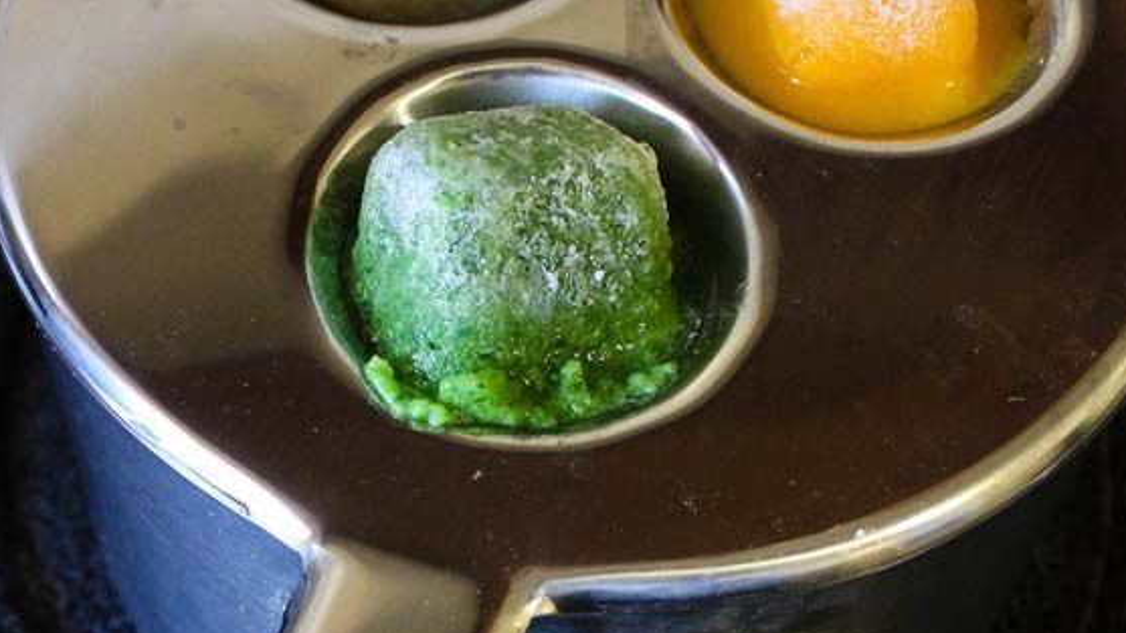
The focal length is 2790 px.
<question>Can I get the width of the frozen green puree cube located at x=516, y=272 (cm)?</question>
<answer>5.2 cm wide.</answer>
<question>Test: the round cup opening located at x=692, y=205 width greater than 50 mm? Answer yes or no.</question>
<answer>yes</answer>
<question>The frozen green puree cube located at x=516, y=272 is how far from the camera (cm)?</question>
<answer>The camera is 39.9 cm from the frozen green puree cube located at x=516, y=272.</answer>
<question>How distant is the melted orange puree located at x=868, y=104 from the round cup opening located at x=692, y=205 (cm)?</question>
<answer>It's about 3.3 cm.</answer>
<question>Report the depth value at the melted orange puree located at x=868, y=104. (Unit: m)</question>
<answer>The camera is 0.433 m from the melted orange puree located at x=868, y=104.</answer>
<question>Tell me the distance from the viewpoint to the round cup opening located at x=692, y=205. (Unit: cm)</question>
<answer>Roughly 42.6 cm from the viewpoint.</answer>
